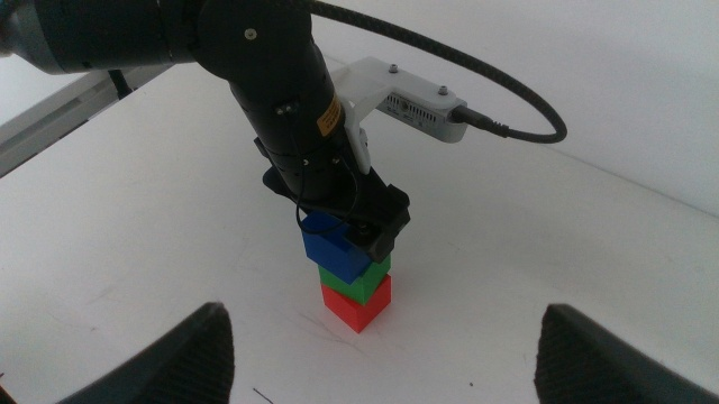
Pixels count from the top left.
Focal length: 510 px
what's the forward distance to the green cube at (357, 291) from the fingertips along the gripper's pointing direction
310 millimetres or so.
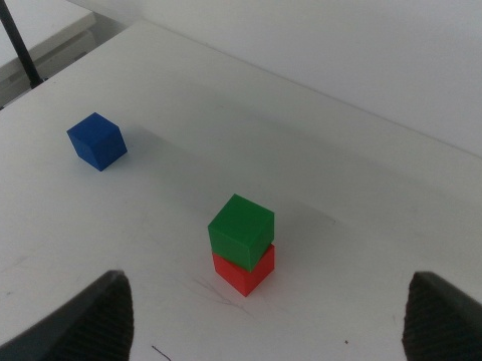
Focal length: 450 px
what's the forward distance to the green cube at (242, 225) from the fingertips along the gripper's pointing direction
314 millimetres or so.
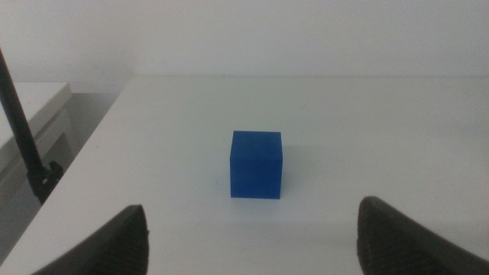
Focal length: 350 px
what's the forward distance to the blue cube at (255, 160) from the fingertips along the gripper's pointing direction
194 millimetres or so.
